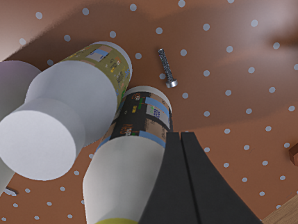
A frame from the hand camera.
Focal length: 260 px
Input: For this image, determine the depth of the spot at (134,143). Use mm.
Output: Its depth is about 127 mm.
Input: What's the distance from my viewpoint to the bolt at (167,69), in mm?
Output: Somewhere near 203 mm.
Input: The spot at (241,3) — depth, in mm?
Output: I'd estimate 187 mm.
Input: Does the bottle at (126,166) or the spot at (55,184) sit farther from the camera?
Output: It would be the spot at (55,184).
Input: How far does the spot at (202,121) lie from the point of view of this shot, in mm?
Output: 226 mm or so.
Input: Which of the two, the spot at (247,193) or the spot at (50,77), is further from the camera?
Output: The spot at (247,193) is deeper.
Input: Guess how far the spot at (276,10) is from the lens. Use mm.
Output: It's about 187 mm away.
